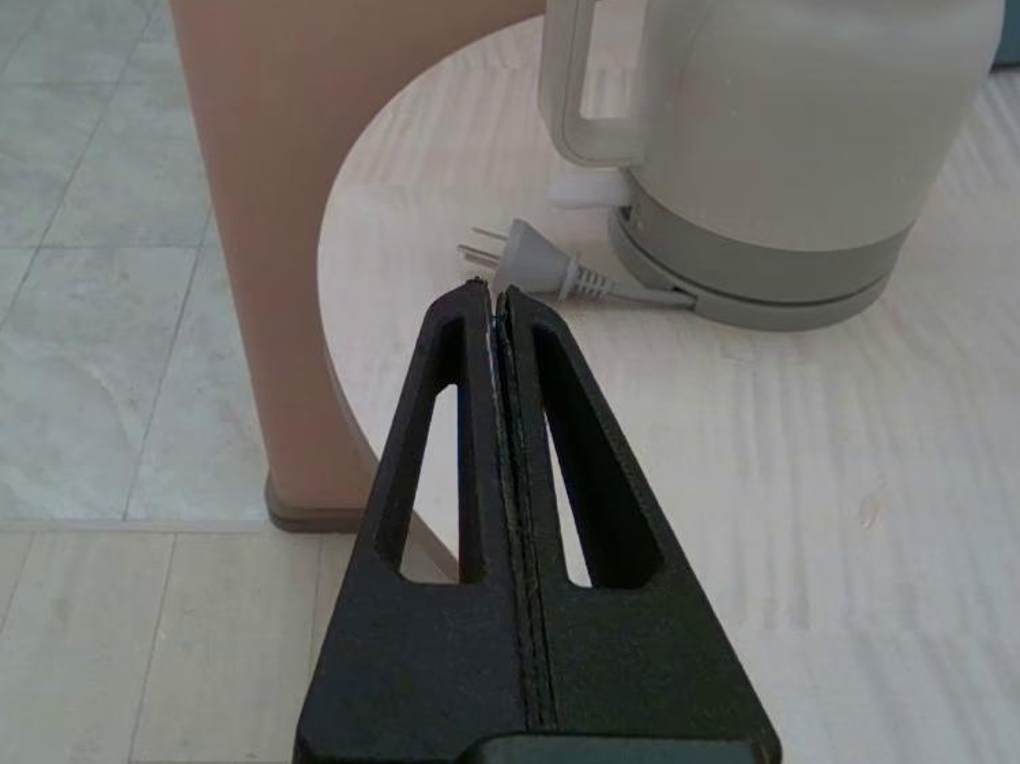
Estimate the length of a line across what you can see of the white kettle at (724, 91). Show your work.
Real span: about 17.4 cm
Edge pixels: (539, 91), (975, 91)
Span in the image = 975 - 539 = 436 px
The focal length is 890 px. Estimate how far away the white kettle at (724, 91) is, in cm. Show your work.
Depth = focal length * real span / span in the image = 890 * 17.4 / 436 = 35.5 cm
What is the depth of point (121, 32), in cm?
219.9
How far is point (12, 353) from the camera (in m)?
1.454
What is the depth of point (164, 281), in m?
1.567
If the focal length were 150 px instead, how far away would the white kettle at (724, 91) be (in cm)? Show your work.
Depth = focal length * real span / span in the image = 150 * 17.4 / 436 = 6.0 cm
